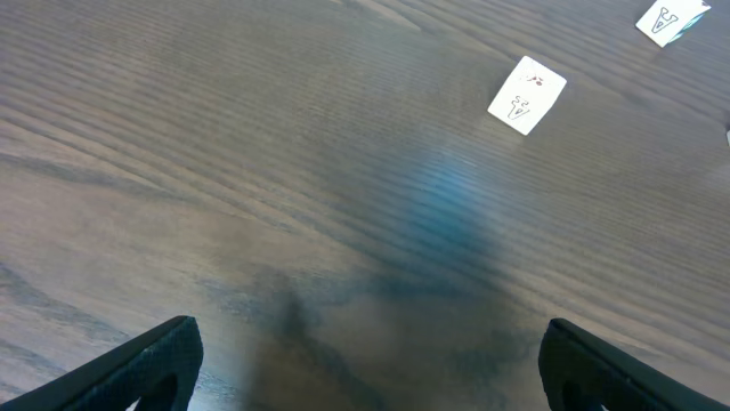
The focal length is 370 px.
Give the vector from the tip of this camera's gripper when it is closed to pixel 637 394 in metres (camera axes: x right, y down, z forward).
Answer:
(0.046, -0.002, -0.033)

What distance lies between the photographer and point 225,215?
186 mm

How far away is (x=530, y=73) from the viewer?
0.220 metres

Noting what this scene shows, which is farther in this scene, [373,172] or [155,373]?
[373,172]

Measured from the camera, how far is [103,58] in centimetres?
21.7

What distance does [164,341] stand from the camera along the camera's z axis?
0.080 m

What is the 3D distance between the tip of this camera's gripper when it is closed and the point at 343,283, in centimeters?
8.6

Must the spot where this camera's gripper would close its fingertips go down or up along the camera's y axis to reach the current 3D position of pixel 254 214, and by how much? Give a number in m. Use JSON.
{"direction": "up", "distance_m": 0.030}

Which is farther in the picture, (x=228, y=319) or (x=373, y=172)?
(x=373, y=172)

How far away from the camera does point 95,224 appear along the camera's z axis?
0.175 metres

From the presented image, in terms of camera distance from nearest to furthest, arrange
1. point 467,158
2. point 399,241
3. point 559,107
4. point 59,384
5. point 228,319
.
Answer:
point 59,384 → point 228,319 → point 399,241 → point 467,158 → point 559,107

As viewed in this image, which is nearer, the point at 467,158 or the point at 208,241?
the point at 208,241

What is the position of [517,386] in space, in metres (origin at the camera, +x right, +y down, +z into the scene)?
(0.069, 0.084, 0.171)

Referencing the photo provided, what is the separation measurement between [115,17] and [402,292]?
0.805 ft

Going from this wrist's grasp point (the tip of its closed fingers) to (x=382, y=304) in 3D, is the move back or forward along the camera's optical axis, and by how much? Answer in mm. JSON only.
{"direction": "forward", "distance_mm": 83}

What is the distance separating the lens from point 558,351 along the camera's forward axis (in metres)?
0.087

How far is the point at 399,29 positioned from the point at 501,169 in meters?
0.128

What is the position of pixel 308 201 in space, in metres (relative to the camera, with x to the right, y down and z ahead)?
(-0.032, -0.002, 0.196)

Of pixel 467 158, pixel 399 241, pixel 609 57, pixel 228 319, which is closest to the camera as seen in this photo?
pixel 228 319

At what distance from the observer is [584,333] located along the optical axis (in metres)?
0.082

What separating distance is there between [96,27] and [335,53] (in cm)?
14.8

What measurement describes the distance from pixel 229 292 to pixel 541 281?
0.520 feet

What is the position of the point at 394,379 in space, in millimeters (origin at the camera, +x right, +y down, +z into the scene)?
(11, 78, 165)

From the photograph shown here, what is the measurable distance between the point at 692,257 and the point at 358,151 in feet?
0.685

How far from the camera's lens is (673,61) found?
30.2cm

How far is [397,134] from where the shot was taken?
0.738 ft
